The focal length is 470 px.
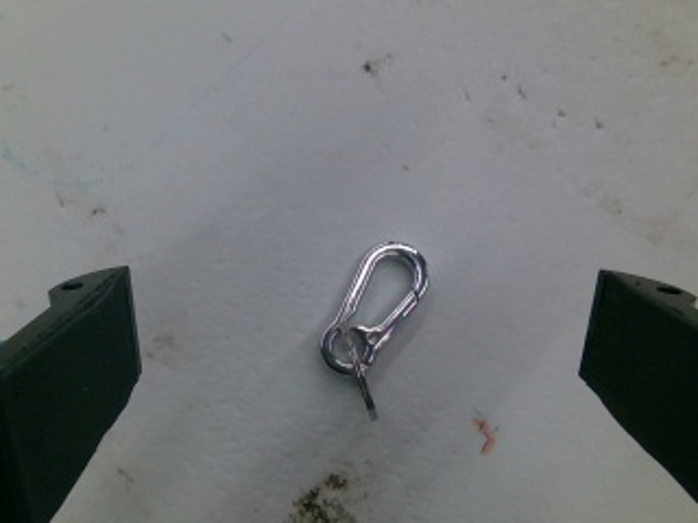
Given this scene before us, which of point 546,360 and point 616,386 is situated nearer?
point 616,386

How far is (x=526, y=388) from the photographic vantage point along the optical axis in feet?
0.511

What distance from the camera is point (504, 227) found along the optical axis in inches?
6.68

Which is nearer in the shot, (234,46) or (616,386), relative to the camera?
(616,386)

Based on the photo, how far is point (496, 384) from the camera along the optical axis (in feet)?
0.509

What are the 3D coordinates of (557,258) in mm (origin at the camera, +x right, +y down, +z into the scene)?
(71, -1, 168)

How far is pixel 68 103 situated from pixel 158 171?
0.047m

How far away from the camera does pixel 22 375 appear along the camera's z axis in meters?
0.057

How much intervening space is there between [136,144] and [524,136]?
0.143 metres

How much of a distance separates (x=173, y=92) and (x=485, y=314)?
13.9 centimetres

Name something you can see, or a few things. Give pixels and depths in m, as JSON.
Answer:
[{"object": "small silver carabiner", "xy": [374, 312], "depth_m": 0.159}]

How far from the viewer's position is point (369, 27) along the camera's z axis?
18.8 cm

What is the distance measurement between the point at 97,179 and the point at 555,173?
0.543 ft

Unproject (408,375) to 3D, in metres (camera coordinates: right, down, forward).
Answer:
(0.019, 0.037, 0.154)

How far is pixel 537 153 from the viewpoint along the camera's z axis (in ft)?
0.584

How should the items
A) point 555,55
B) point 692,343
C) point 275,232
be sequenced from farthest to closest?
1. point 555,55
2. point 275,232
3. point 692,343

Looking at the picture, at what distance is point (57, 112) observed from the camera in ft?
0.555

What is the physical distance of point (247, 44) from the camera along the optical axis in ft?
0.597
